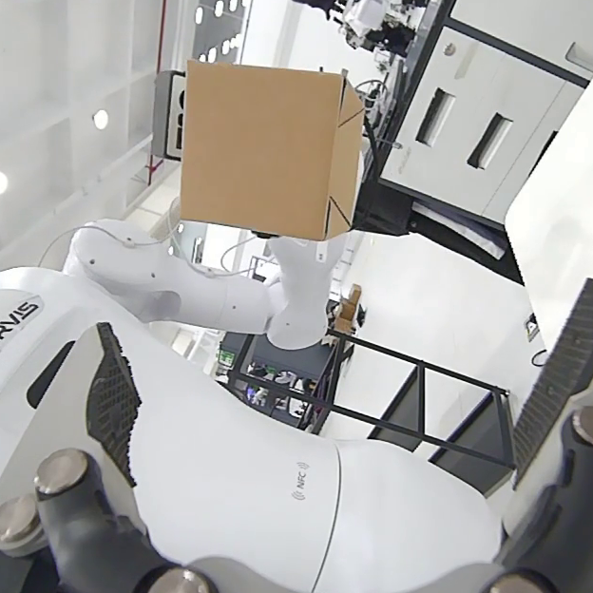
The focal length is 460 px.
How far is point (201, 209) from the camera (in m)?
0.242
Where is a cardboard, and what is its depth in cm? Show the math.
Position in the image: (269, 138)
Edge pixels: (263, 231), (277, 69)
Size in the image = √((277 − 263)² + (231 − 69)²) = 163 px
Actual size ≈ 7.9 cm
Distance = focal length × actual size ÷ size in the image = 460 × 7.9 ÷ 163 = 22.3 cm
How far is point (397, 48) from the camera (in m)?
2.040
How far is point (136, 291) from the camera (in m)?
0.566
